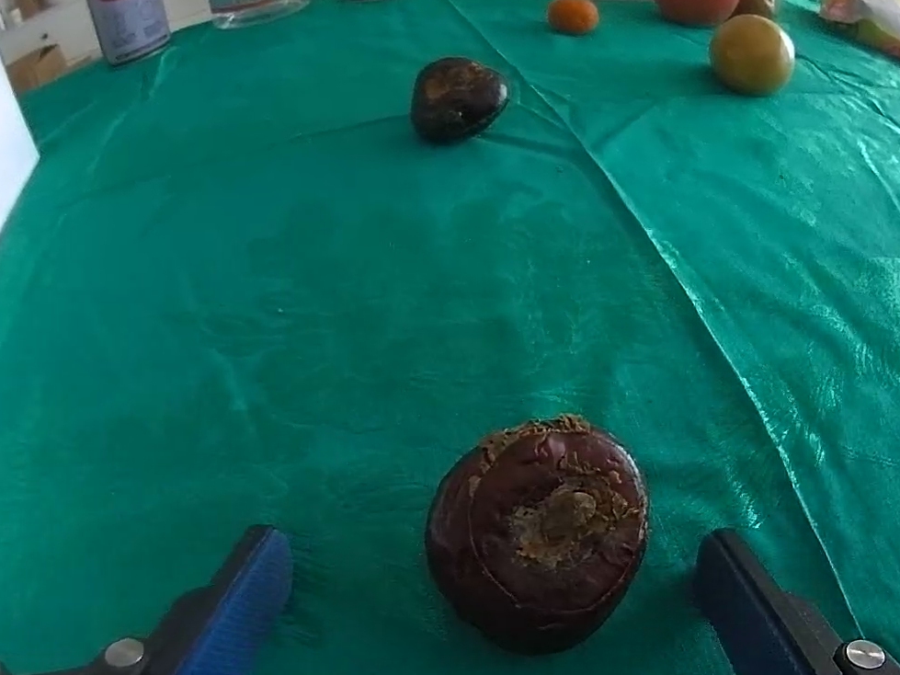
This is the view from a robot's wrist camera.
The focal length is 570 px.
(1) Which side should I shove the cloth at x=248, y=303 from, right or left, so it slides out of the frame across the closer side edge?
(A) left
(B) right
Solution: B
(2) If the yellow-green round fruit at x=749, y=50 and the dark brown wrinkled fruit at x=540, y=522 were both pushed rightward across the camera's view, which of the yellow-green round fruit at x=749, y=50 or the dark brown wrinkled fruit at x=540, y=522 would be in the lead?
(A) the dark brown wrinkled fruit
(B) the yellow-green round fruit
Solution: B
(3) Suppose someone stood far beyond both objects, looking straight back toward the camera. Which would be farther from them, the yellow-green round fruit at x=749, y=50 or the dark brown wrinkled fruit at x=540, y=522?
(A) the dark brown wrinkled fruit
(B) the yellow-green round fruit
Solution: A
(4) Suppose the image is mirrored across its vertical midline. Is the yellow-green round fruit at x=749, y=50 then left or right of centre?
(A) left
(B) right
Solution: A
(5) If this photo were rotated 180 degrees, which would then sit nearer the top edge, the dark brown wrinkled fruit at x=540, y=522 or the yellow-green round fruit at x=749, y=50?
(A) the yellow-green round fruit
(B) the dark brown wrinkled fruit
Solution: B
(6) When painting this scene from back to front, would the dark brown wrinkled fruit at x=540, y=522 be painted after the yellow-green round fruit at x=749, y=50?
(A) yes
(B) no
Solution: A
